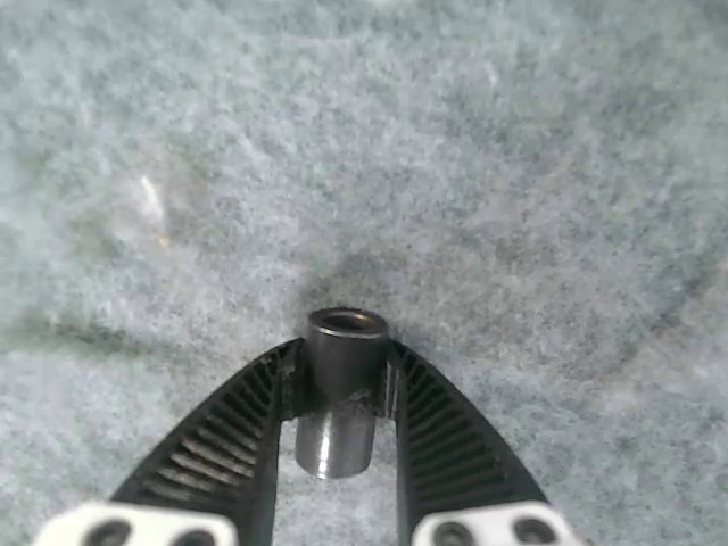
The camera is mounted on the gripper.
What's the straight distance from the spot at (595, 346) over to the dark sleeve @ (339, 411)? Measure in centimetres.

They're about 6.0 cm apart.

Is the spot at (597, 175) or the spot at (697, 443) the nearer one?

Closer: the spot at (597, 175)

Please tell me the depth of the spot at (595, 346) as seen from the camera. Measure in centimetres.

11.9 cm, roughly.

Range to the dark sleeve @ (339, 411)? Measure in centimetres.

11.0 cm from the camera.

